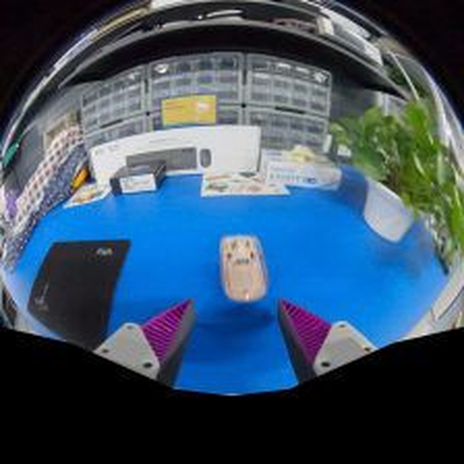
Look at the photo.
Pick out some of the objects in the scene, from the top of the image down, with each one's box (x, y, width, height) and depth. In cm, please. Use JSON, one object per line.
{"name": "yellow card", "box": [162, 95, 56, 33], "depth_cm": 38.2}
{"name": "clear plastic drawer cabinet", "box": [147, 106, 97, 24], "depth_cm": 45.2}
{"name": "clear plastic drawer cabinet", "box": [244, 108, 83, 47], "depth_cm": 49.3}
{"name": "clear plastic drawer cabinet", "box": [83, 116, 64, 35], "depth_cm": 43.9}
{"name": "white blue box", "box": [259, 149, 83, 42], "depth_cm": 42.2}
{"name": "small black box", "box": [110, 162, 56, 33], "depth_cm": 39.9}
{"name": "sticker sheet", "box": [201, 172, 89, 25], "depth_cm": 45.5}
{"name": "sticker sheet", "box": [64, 184, 48, 23], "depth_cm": 44.7}
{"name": "beige computer mouse", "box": [220, 236, 49, 66], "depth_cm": 22.0}

